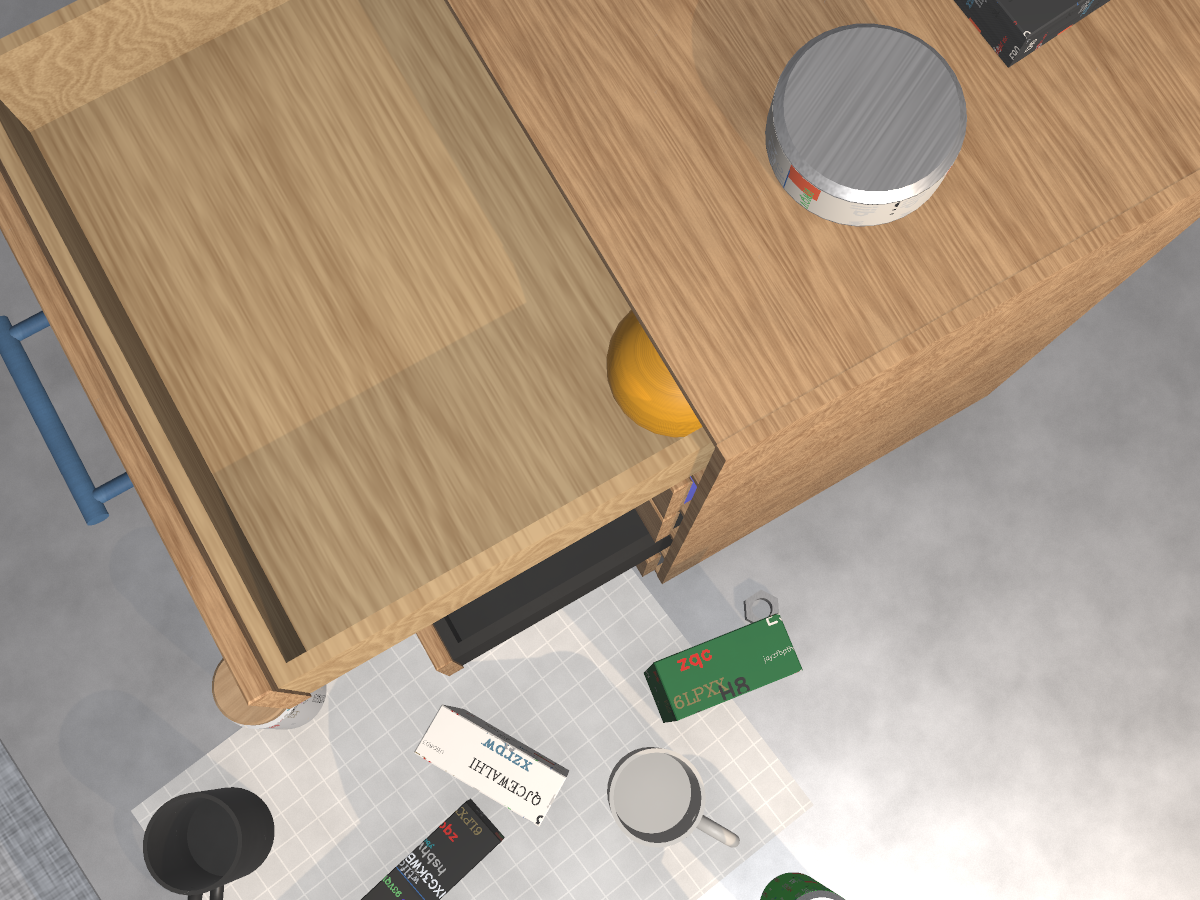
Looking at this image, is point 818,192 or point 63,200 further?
point 63,200

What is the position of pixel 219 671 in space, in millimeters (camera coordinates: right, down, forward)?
(-265, 154, 959)

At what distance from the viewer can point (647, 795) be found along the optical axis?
1063 millimetres

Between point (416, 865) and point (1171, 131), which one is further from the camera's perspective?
point (416, 865)

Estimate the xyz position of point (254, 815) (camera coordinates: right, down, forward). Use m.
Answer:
(-0.253, 0.268, 1.010)

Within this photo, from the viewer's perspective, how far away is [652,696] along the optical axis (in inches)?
42.62

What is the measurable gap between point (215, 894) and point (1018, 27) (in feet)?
2.655

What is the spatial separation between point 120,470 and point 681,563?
1.522ft

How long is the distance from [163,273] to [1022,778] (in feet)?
2.446

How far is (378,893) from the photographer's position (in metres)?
1.008

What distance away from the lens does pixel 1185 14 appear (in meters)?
0.649

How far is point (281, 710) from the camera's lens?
956 millimetres

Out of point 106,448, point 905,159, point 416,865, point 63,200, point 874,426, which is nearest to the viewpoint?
point 905,159

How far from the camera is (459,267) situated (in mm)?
721

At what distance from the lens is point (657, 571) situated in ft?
3.593

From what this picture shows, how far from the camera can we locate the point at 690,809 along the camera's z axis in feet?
3.405

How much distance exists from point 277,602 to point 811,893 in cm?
45.2
